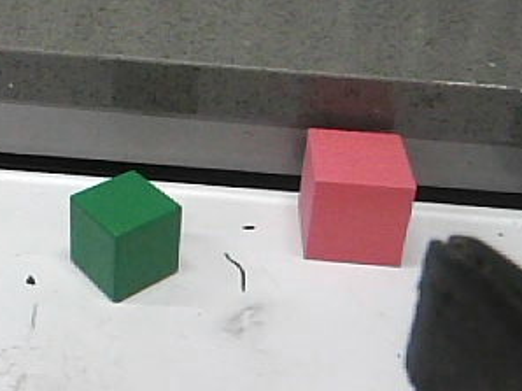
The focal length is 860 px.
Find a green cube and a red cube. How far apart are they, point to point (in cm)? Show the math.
Green cube: at (125, 225), depth: about 48.1 cm
Red cube: at (358, 181), depth: about 50.9 cm
Offset across the image: about 13.8 cm
Depth offset = 50.9 - 48.1 = 2.8 cm
Straight-line distance = sqrt(offset across the image^2 + depth offset^2) = sqrt(13.8^2 + 2.8^2) = 14.1 cm
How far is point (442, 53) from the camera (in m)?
0.590
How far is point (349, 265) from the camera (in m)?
0.534
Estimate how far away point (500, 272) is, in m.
0.097
